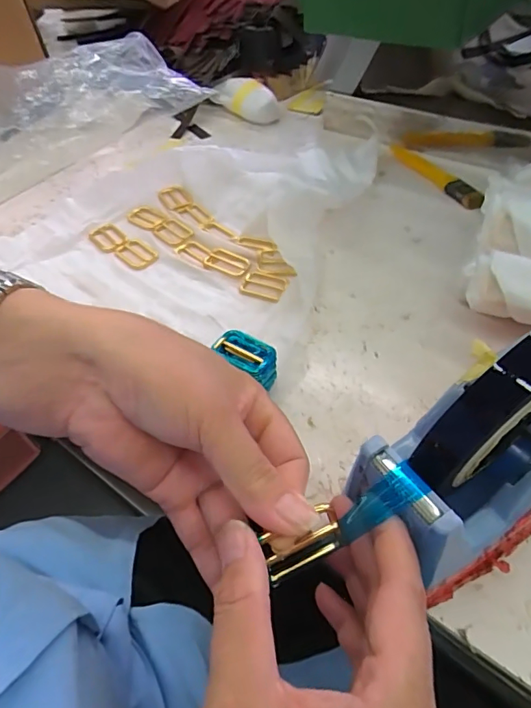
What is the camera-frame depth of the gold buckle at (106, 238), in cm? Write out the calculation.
Edge pixels: (97, 227), (116, 251)
Physical span parallel to the image plane ≈ 3.2 cm
Apparent span = √((116 - 97)² + (251 - 227)²) = 31 px
Focal length ≈ 480 px
Distance = focal length · physical span / apparent span = 480 · 3.2 / 31 = 49.5 cm
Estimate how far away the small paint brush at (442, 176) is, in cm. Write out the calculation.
Edge pixels: (391, 144), (481, 206)
Physical span parallel to the image plane ≈ 12.4 cm
Apparent span = √((481 - 391)² + (206 - 144)²) = 109 px
Distance = focal length · physical span / apparent span = 480 · 12.4 / 109 = 54.6 cm
